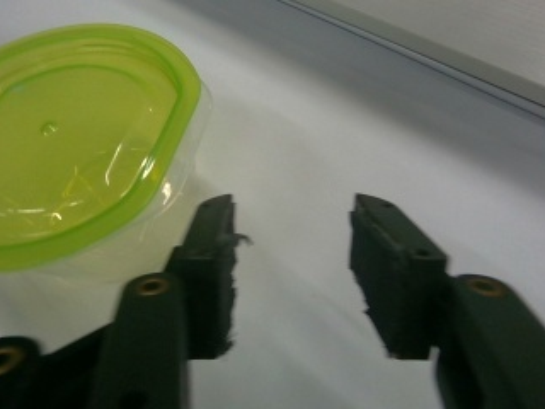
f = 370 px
Is the surface at 247,31 nearer the camera than the surface at 181,283 is? (Y/N)

N

Say how far the surface at 181,283 is from the surface at 375,109. I need it in centimeters. Leave out the unit.

15.4

As seen in the photo, which lies farther from the camera: the surface at 203,270 or the surface at 428,82?

surface at 428,82

Which is closer: the surface at 375,109, the surface at 239,230?

surface at 239,230

depth of the surface at 385,115
I need it in centimeters. Leave out the unit.

19.0

